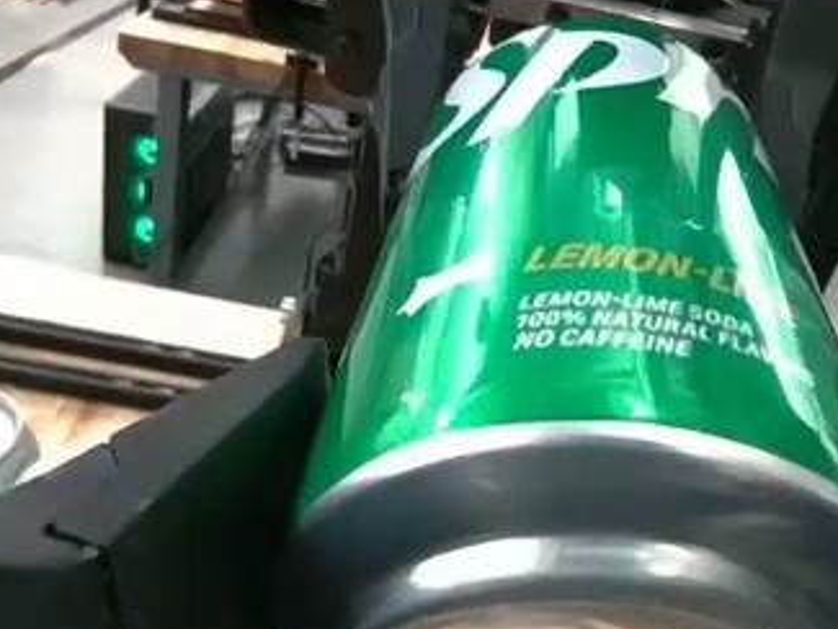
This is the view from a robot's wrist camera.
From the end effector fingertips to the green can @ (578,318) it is 0.033 metres.
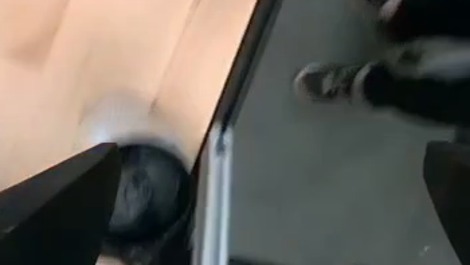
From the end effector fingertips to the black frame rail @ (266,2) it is 0.287 metres.
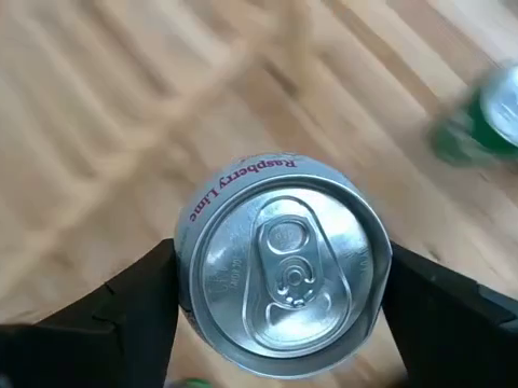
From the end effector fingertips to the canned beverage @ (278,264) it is 0.022 metres.
